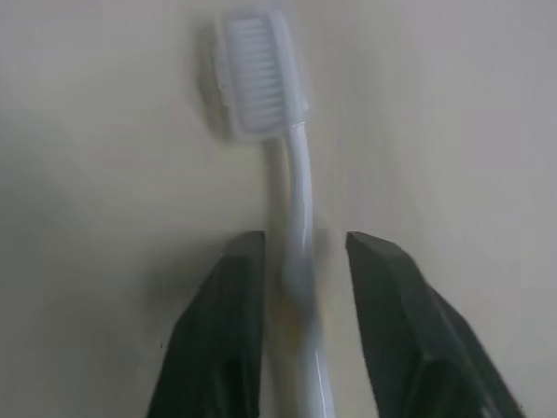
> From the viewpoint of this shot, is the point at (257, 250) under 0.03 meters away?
Nope.
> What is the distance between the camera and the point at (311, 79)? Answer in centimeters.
Roughly 10.0 centimeters.
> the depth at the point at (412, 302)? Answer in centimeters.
Roughly 6.3 centimeters.
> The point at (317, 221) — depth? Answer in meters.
Roughly 0.099 meters.
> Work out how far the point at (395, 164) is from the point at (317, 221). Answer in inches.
Roughly 1.1 inches.
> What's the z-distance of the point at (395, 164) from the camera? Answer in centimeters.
Roughly 10.4 centimeters.
